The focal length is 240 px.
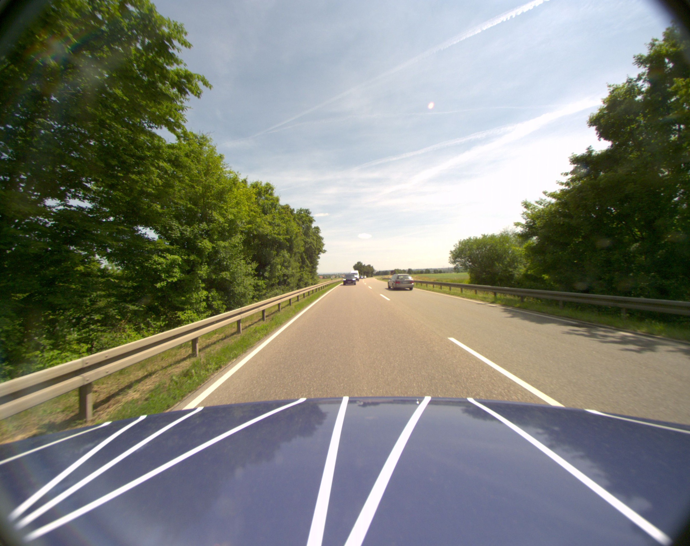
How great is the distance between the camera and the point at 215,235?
10379 millimetres

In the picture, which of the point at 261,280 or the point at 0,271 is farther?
the point at 261,280

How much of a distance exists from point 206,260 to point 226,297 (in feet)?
6.47

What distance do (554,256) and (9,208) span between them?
17.6m

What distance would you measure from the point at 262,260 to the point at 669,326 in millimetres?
16887

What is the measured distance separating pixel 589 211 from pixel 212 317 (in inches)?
639

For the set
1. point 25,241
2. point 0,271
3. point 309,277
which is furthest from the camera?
point 309,277

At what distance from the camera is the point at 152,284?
824 cm

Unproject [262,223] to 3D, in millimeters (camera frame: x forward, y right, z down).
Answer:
(11680, -4057, -2507)

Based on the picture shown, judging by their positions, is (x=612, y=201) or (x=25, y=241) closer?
(x=25, y=241)

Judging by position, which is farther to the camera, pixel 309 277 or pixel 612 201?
pixel 309 277

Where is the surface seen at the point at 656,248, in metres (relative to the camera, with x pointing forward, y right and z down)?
(9.25, 11.84, -1.03)

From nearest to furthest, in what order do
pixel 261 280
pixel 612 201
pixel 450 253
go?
pixel 612 201, pixel 261 280, pixel 450 253

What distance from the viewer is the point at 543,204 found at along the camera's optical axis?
10.7 metres

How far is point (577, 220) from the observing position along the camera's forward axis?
32.7 ft

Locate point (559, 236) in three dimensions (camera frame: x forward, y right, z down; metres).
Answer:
(10.59, 9.31, -1.70)

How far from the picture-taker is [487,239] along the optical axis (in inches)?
1218

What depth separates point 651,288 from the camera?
8460 millimetres

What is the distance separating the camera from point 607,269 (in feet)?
31.8

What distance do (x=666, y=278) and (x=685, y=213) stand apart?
3.01m

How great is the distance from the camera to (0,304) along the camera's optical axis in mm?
4423

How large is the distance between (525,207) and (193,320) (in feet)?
48.7

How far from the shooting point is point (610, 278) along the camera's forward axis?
924cm
